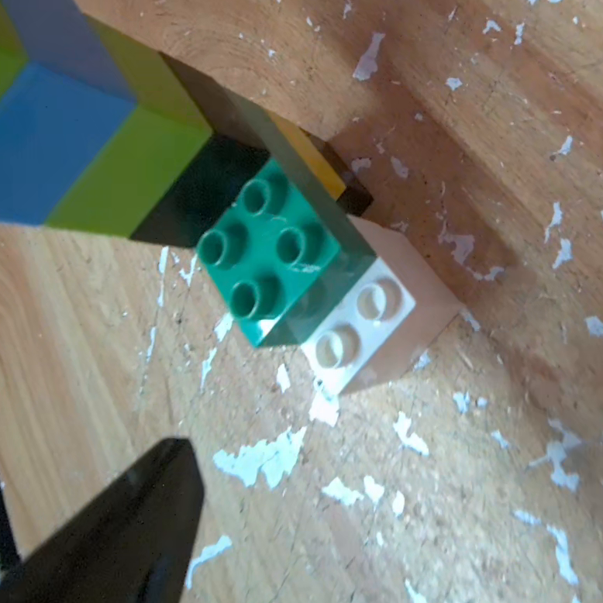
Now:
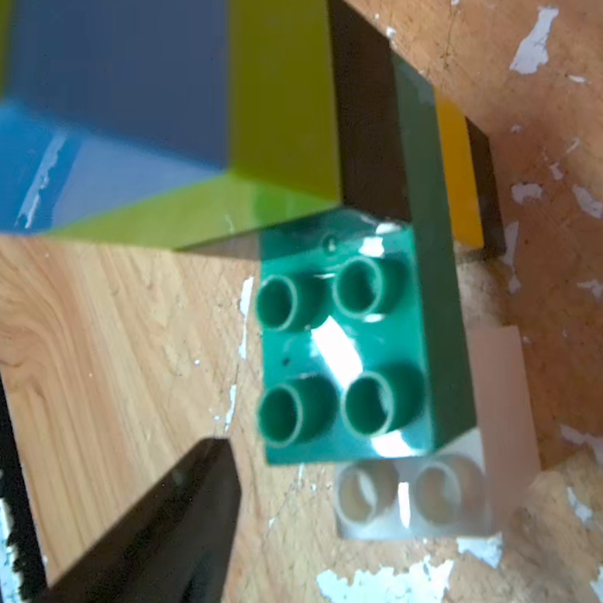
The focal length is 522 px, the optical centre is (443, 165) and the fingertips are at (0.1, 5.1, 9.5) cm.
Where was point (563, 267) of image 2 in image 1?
[382, 214]
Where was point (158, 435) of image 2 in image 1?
[94, 373]
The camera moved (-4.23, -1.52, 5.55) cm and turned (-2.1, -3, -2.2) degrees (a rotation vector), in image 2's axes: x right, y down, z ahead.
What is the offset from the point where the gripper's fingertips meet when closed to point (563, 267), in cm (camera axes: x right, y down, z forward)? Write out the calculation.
In image 1: (382, 214)
Lens distortion: small
Corrected for the turn = (382, 214) rotated by (2.1, 3, 2.2) degrees = (408, 193)
Shift in x = 408 - 563 = -155 px
Pixels from centre = 408 - 443 = -35 px
Depth = (focal length * move right - pixels from centre * move ahead) / shift = (522 * (-4.23) - (-35) * 5.55) / (-155) = (-2208.06 - (-194.25)) / (-155) = -2013.81 / (-155) = 13.0 cm
Right of the camera = (x - centre x) * depth / focal length = (563 - 443) * 13.0 / 522 = 3.0 cm
Down from the camera = (y - centre y) * depth / focal length = (267 - 165) * 13.0 / 522 = 2.5 cm
Offset = (right, down, depth) - fingertips = (3.0, 2.5, 13.0) - (0.1, 5.1, 9.5) = (2.9, -2.6, 3.5) cm
Would closing now pinch that exact spot? no
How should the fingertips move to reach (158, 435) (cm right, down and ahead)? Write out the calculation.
In image 1: (94, 373)
Lens distortion: small
Corrected for the turn = (94, 373) rotated by (2.1, 3, 2.2) degrees = (130, 332)
Shift in y = 332 - 435 = -103 px
Pixels from centre = 332 - 165 = 167 px
Depth = (focal length * move down - pixels from centre * move ahead) / shift = (522 * (-1.52) - 167 * 5.55) / (-103) = (-793.44 - 926.85) / (-103) = -1720.29 / (-103) = 16.7 cm
Right of the camera: about -9.1 cm
Down from the camera: about 8.1 cm
Offset = (right, down, depth) - fingertips = (-9.1, 8.1, 16.7) - (0.1, 5.1, 9.5) = (-9.2, 3.0, 7.2) cm
Would closing now pinch that exact spot? no
